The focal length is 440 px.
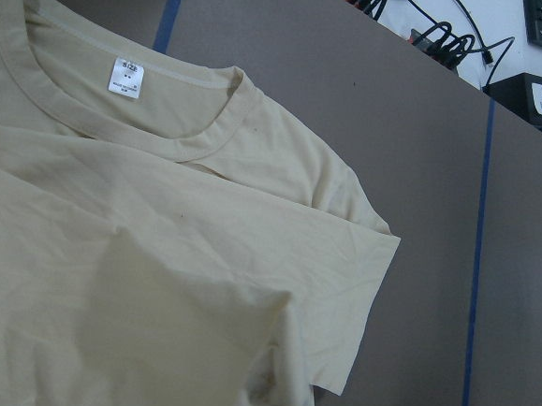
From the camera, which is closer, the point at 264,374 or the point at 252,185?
the point at 264,374

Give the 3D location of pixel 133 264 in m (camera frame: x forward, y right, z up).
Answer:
(0.284, -0.090, -0.040)

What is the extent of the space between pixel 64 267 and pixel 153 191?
0.076m

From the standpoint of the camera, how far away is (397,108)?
0.455 m

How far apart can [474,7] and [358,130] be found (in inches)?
19.66

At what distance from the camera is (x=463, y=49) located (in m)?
0.625

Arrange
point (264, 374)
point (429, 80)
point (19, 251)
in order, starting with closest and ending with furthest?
point (264, 374) → point (19, 251) → point (429, 80)

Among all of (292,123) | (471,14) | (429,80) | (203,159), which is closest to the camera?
(203,159)

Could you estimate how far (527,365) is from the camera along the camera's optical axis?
529mm

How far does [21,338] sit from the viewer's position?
9.88 inches

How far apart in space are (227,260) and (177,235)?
4.3cm

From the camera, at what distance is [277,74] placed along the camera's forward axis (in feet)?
1.238

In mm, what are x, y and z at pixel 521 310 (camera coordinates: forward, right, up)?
(536, 307, -131)

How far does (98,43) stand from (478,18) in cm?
69.4

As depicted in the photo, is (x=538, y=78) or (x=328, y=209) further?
(x=538, y=78)

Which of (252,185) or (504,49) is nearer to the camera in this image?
(252,185)

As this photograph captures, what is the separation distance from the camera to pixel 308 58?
0.398 metres

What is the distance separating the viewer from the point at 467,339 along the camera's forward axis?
0.476 m

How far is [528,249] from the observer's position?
1.832ft

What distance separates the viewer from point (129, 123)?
0.998ft

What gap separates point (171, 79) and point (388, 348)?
0.307m

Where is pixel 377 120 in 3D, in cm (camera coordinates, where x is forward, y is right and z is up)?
(43.8, 10.7, 8.3)

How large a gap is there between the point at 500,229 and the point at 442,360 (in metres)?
0.183
